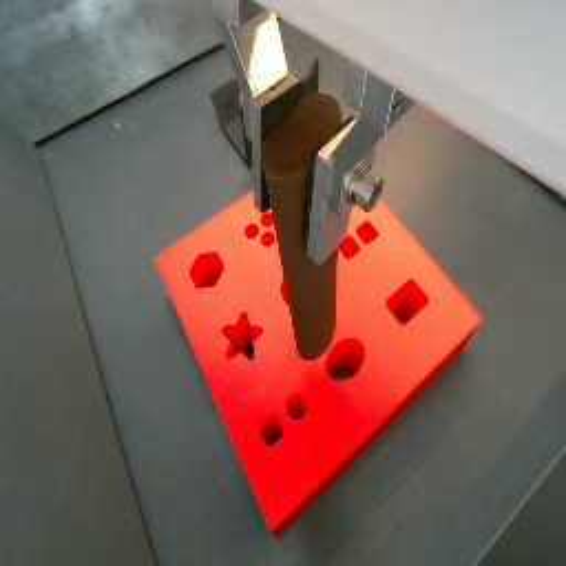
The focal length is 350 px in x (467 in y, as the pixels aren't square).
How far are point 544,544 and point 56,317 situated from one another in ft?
1.486

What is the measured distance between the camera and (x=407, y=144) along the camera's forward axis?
477mm

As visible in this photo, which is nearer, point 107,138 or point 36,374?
point 36,374

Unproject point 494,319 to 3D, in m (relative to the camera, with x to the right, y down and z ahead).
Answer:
(0.229, 0.027, 0.361)

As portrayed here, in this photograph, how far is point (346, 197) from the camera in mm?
111

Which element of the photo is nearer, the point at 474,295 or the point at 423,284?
the point at 423,284

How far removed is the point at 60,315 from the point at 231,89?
319 mm

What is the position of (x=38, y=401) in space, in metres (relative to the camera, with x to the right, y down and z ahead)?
(-0.208, 0.076, 0.299)

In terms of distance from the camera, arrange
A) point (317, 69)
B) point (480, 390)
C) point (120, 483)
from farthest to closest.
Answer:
point (317, 69) > point (480, 390) > point (120, 483)

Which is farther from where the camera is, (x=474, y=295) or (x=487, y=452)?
(x=474, y=295)

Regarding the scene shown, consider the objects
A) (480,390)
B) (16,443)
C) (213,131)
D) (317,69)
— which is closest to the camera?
(16,443)

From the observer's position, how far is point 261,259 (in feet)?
1.153

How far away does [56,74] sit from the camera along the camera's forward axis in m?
0.524

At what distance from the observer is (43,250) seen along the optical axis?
1.312 ft

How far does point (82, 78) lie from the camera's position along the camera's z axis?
0.538m

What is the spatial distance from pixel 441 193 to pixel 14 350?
19.01 inches

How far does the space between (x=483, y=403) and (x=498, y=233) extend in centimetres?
16.7

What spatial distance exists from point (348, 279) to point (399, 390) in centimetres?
9.1

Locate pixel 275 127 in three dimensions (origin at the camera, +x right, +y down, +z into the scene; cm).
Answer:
(0.0, -4.4, 12.7)

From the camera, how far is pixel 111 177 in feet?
1.599

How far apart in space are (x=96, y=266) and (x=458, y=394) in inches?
16.51

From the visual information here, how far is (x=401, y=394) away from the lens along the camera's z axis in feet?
0.938

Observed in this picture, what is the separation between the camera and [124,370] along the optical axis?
0.365 m
